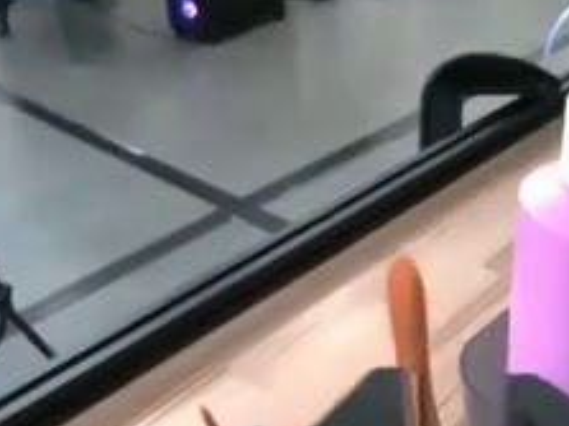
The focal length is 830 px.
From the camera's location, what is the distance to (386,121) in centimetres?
281.7

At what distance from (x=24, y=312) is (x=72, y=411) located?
1.723 m

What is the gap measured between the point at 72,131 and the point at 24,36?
1189mm

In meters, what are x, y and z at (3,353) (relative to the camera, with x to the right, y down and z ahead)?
(-0.583, 0.298, 1.792)

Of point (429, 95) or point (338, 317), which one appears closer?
point (338, 317)

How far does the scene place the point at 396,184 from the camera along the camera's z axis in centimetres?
50.4

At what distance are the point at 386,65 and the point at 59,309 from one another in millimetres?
1775

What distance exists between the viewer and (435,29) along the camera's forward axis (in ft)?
11.882

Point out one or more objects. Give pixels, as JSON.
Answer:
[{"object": "paintbrush", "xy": [417, 414]}]

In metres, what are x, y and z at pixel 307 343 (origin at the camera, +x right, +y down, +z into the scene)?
(0.012, 0.064, 0.404)

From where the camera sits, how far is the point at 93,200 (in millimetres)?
2500

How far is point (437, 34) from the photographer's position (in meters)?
3.553

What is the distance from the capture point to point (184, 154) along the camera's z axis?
2720 millimetres

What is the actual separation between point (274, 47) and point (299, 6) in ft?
1.946

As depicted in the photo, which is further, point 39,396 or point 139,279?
point 139,279

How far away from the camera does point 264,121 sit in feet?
9.521

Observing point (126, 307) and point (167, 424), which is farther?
point (126, 307)

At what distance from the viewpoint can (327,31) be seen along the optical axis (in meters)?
3.694
